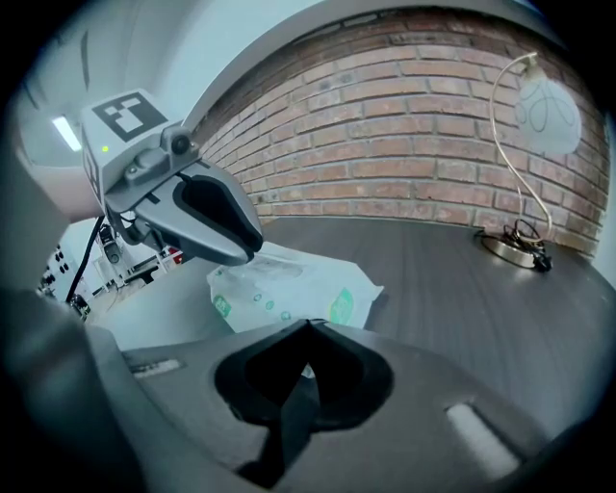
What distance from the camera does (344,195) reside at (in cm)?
45.9

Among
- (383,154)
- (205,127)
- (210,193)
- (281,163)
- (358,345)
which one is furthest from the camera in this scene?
(205,127)

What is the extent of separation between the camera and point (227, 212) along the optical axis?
137 millimetres

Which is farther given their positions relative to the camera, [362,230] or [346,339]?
[362,230]

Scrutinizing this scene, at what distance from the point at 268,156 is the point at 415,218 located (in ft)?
1.944

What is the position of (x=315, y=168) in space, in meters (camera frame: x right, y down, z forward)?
(0.019, -0.269, 0.467)

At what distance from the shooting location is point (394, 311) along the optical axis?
13.9 cm

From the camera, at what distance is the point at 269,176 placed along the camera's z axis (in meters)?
0.581

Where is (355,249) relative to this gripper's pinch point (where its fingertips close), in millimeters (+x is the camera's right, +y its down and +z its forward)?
(97, -45, 169)

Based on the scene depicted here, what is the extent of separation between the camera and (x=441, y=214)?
32.5 cm

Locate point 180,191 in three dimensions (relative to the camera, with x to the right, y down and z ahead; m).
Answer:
(-0.112, -0.048, 0.097)

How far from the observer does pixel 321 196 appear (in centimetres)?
50.2

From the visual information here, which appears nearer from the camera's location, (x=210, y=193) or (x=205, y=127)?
(x=210, y=193)

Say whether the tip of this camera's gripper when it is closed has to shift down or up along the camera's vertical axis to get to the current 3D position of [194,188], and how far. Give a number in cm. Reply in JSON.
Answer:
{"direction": "up", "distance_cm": 10.8}

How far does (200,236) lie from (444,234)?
44.7cm

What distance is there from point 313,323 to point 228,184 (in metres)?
0.154

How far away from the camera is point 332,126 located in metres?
0.376

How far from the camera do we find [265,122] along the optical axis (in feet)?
1.561

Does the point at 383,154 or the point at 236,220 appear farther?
the point at 383,154

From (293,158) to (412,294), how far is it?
1.793 ft

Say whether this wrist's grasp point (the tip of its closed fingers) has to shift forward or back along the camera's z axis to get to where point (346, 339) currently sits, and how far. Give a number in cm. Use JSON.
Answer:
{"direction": "back", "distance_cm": 3.1}

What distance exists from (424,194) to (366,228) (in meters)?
0.202

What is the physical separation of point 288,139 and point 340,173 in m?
0.244

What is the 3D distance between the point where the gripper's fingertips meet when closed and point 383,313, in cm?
9.6

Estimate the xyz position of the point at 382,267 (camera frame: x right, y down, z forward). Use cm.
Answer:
(11.4, 3.4, 21.2)

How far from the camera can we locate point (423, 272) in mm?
183

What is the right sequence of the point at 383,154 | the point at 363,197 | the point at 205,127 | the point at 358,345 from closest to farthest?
1. the point at 358,345
2. the point at 383,154
3. the point at 363,197
4. the point at 205,127
